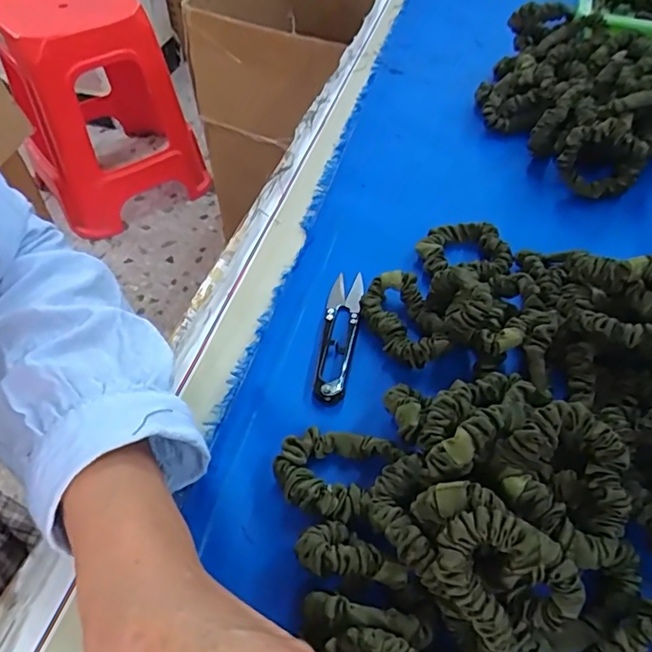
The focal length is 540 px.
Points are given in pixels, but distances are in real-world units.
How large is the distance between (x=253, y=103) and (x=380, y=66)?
44.7cm

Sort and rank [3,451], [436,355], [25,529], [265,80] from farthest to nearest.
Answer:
1. [265,80]
2. [25,529]
3. [436,355]
4. [3,451]

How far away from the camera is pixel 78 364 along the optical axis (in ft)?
0.860

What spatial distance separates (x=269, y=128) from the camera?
985mm

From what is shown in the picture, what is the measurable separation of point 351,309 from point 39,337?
0.598ft

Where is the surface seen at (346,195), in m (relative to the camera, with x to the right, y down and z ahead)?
(0.016, -0.104, 0.435)

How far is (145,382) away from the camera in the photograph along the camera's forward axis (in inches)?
10.58

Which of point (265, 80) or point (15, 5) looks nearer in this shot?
point (265, 80)

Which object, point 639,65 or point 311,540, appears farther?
point 639,65

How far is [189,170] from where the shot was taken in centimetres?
149.6

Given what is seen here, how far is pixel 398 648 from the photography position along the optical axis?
0.201 m

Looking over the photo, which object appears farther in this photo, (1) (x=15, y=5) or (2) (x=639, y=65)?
(1) (x=15, y=5)

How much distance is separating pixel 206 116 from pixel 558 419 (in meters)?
0.973

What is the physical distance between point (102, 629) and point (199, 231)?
4.432 feet

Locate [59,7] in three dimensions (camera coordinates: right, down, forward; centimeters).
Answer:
(-58.3, -69.5, 121.7)

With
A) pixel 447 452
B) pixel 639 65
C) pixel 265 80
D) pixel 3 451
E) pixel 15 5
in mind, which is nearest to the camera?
pixel 447 452

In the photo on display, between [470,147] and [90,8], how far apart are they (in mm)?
1125

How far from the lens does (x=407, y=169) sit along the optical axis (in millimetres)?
487

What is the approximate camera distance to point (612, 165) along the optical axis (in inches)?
16.85

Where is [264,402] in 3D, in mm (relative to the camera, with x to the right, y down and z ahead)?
(-36, 45, 317)

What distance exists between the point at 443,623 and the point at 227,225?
1071 millimetres

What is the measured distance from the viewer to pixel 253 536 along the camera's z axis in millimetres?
268

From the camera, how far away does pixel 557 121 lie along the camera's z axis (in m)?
0.443
